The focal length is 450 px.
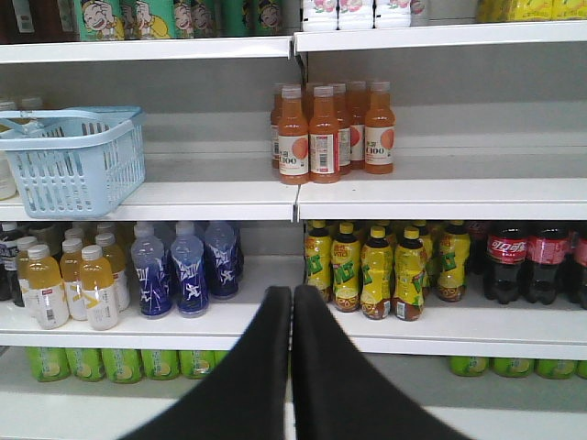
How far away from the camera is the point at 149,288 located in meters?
1.018

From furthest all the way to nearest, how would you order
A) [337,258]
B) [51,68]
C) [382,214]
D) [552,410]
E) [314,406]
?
[51,68]
[552,410]
[337,258]
[382,214]
[314,406]

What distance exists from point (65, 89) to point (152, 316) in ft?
2.067

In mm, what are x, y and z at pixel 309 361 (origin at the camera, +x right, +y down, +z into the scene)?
(3, 28, 82)

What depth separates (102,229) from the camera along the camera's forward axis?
3.499 feet

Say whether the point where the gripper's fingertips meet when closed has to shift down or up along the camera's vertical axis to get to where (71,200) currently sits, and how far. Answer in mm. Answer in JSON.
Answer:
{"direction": "up", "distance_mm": 39}

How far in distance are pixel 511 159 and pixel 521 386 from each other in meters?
0.569

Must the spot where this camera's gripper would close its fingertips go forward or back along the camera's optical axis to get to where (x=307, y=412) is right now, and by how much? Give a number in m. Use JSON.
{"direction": "back", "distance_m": 0.045}

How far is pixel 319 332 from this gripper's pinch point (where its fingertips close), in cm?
3.1

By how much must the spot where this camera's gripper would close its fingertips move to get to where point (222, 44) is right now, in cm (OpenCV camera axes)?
(-11.4, -30.0, 64.0)

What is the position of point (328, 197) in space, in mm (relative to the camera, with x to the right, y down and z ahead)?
(73, -16, 877)

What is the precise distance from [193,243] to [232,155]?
0.297 m

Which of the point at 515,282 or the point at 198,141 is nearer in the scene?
the point at 515,282

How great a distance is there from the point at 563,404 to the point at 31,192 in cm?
123.7

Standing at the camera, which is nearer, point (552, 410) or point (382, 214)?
point (382, 214)

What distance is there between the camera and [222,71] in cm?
112.8

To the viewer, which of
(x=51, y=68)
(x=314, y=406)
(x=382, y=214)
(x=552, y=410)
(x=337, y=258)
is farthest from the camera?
(x=51, y=68)

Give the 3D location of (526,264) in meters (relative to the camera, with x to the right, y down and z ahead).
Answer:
(0.526, 0.131, 1.015)

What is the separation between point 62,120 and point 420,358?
1069mm

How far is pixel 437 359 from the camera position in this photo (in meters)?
1.242

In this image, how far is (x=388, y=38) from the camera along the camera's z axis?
0.731m

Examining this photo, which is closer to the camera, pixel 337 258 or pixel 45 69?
pixel 337 258

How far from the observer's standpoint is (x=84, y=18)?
789 millimetres

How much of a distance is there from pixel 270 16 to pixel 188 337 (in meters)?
0.720

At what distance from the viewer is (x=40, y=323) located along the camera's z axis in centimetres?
100.0

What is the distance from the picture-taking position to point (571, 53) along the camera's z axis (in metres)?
1.036

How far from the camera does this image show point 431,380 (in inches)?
46.00
